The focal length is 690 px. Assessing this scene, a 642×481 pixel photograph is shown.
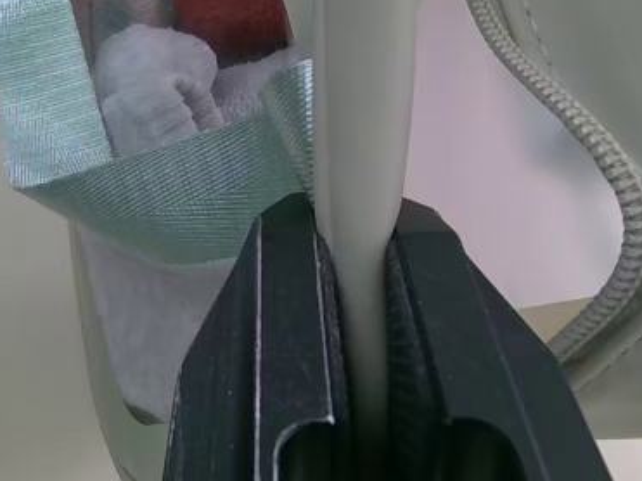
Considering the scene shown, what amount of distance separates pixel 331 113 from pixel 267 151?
0.091 ft

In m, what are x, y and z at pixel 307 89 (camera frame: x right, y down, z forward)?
(-0.002, -0.018, 0.079)

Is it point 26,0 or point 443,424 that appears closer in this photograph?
point 443,424

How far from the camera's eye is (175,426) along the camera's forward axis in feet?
0.202

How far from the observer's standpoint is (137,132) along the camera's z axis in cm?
14.1

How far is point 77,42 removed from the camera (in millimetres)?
141

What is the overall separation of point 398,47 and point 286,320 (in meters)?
0.033

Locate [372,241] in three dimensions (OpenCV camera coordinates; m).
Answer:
(0.005, 0.000, 0.074)

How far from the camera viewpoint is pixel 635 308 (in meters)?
0.084

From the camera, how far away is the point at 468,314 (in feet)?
0.219

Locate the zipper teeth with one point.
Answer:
(552, 108)

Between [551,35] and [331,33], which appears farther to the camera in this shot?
[551,35]

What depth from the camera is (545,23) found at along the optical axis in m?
0.103

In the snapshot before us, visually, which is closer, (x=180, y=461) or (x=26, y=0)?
(x=180, y=461)

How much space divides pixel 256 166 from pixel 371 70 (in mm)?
34

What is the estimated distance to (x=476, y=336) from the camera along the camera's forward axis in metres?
0.065

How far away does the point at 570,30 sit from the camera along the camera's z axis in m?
0.104

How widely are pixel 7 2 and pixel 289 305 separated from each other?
0.113 m
